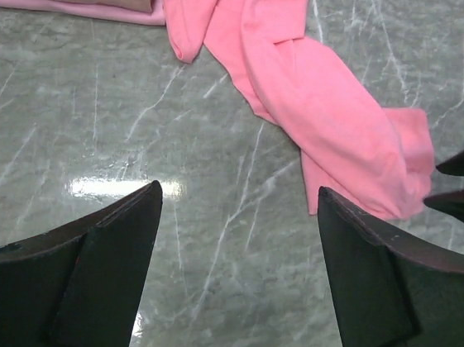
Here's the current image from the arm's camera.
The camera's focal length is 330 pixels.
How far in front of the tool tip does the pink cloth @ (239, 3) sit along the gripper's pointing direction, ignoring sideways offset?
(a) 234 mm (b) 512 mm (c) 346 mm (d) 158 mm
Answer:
c
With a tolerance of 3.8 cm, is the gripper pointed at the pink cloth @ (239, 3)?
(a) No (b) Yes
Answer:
a
